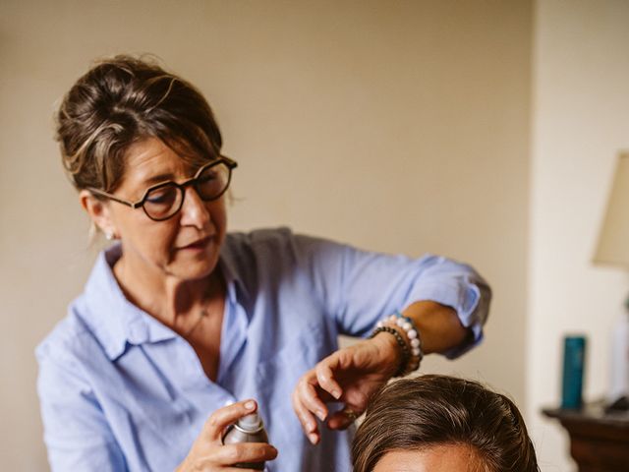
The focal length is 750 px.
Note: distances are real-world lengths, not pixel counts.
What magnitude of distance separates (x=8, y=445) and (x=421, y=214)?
1.49 m

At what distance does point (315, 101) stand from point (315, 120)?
5 centimetres

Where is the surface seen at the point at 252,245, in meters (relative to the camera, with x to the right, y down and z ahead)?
(-0.12, 0.02, 1.46)

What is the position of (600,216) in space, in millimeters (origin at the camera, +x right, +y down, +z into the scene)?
(1106, -74, 2912)

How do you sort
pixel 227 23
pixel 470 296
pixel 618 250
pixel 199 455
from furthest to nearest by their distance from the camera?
pixel 618 250, pixel 227 23, pixel 470 296, pixel 199 455

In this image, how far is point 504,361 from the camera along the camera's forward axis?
2961 millimetres

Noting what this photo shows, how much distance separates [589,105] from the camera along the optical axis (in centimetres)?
291

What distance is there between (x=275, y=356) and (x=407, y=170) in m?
1.21

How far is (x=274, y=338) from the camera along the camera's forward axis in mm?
1380

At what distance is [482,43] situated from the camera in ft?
8.95

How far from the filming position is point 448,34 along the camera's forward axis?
102 inches

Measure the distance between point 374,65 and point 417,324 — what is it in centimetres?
125

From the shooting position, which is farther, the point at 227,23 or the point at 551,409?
the point at 551,409

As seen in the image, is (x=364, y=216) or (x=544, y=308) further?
(x=544, y=308)

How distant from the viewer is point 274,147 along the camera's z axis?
1.92m

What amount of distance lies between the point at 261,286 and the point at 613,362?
5.20ft

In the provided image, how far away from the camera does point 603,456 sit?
2.33m

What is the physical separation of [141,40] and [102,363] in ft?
2.30

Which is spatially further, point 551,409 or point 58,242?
point 551,409

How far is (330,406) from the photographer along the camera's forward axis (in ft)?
4.43

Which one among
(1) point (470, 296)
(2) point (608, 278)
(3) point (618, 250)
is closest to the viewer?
(1) point (470, 296)

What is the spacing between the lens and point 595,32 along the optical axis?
2889mm

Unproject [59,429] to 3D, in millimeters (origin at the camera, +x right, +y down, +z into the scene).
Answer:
(-410, 311, 1209)
